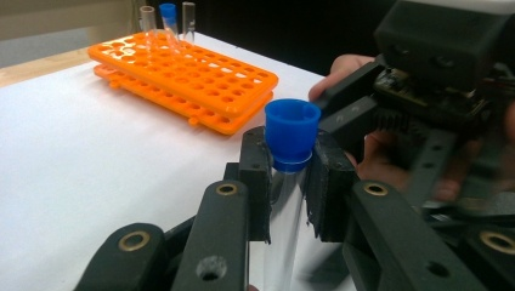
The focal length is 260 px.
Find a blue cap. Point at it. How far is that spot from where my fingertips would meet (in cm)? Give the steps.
Where the fingertips would meet: pixel (280, 150), depth ≈ 11.2 cm
Blue cap: pixel (293, 130), depth ≈ 8.7 cm
Forward = object depth - fingertip depth = 8.7 - 11.2 = -2.5 cm
Right of the fingertips ≈ 0.2 cm
Down from the fingertips ≈ -0.7 cm
Straight-line distance = sqrt(forward^2 + right^2 + down^2) = sqrt((-2.5)^2 + 0.2^2 + (-0.7)^2) = 2.6 cm
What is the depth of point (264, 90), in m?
0.339
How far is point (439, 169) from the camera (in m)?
0.106
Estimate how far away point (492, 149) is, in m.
0.114
